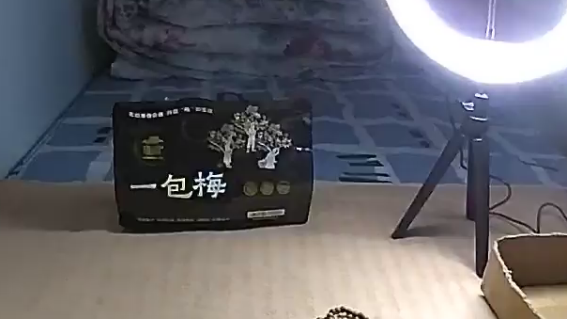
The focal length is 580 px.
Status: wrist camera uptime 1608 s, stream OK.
Prompt: What's the end-to-end length of the black snack bag at 213,165? Answer in a sentence.
Response: I'd put the black snack bag at 213,165 at 236 millimetres.

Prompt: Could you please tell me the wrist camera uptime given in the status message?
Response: The wrist camera uptime is 1608 s.

Prompt: Does the black snack bag at 213,165 fit in 70 millimetres of space side to side? Yes or no?
Response: No

Prompt: Find the distance between the small tripod at 482,183 and the camera. Tell me briefly.
Response: About 613 millimetres from the camera.

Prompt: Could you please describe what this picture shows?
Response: A dark package with white Chinese characters and a tree design stands on a tan surface, with a lit ring light on a black tripod and part of a cardboard-coloured box to the right, and blue patterned fabric and a floral quilt behind.

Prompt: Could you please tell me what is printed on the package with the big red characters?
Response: The big characters are white, not red.

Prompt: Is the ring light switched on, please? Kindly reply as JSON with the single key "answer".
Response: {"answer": "yes"}

